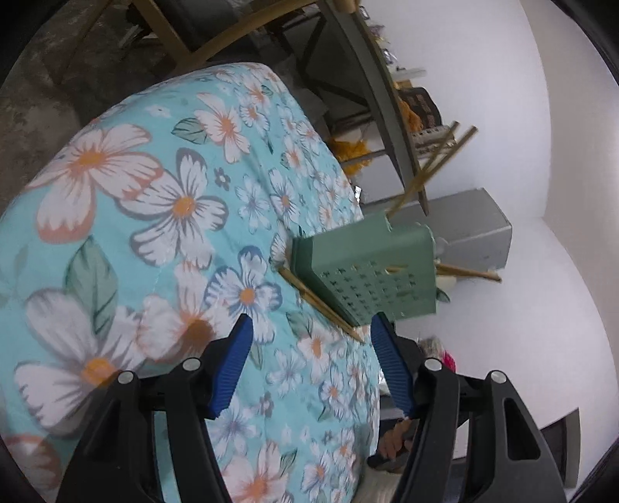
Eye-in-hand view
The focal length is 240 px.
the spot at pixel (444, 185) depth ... 78.8 inches.
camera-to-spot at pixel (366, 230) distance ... 9.1 inches.
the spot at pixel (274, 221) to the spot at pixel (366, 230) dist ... 3.6 inches.
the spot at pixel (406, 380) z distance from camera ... 3.0 inches.
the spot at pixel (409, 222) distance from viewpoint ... 81.4 inches.
